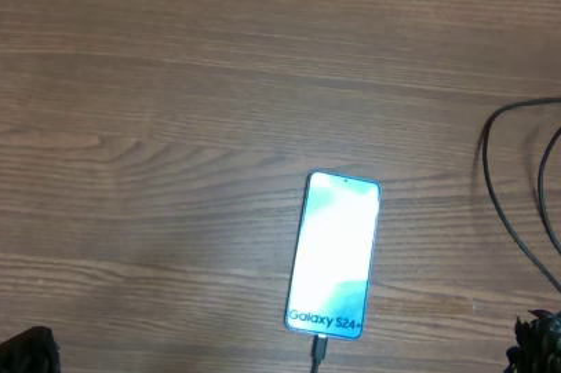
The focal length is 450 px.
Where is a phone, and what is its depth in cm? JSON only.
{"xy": [343, 198], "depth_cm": 45.3}
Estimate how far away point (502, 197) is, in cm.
48.2
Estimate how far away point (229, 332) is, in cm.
42.6
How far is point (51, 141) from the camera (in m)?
0.441
